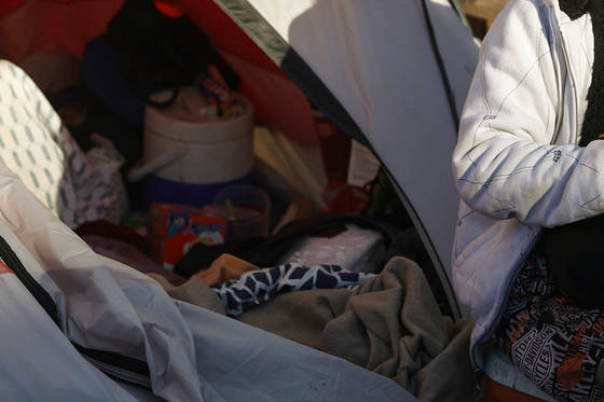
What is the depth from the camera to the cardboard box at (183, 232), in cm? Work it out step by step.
Edges: (149, 235), (226, 235)
Actual span across the view ~ 20.2 cm
Span in the image = 226 - 149 = 77 px
Focal length ~ 1010 px
Depth = focal length * actual span / span in the image = 1010 * 20.2 / 77 = 265.0 cm
